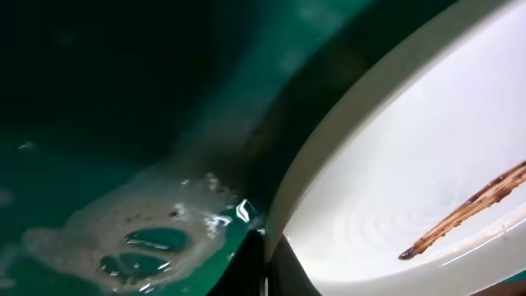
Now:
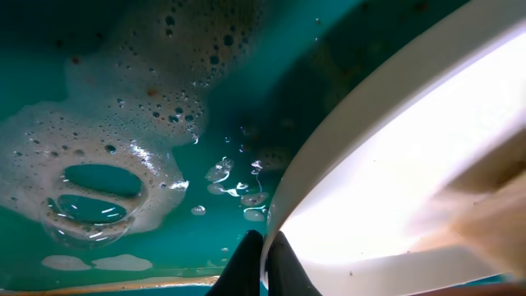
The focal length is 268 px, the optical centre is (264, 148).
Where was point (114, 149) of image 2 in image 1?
[177, 214]
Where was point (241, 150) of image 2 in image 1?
moved
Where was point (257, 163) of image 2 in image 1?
moved
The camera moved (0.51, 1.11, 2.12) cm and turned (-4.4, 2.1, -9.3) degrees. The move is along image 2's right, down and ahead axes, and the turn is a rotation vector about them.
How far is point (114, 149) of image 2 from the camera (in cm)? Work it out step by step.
Match in image 1: (177, 214)
Lens distortion: small
With the camera's turn undone = (177, 214) rotated by (4.4, -2.1, 9.3) degrees = (159, 178)
Disparity in x = 159 - 114 = 45 px
Pixels from centre = 159 - 264 = -105 px
Depth = (focal length × move right - pixels from centre × move ahead) / disparity = (268 × 0.51 - (-105) × 2.12) / 45 = (136.68 - (-222.6)) / 45 = 359.28 / 45 = 8.0 cm
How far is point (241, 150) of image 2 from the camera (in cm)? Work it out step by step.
Match in image 1: it moved, so can't triangulate
Estimated depth ≈ 8.9 cm
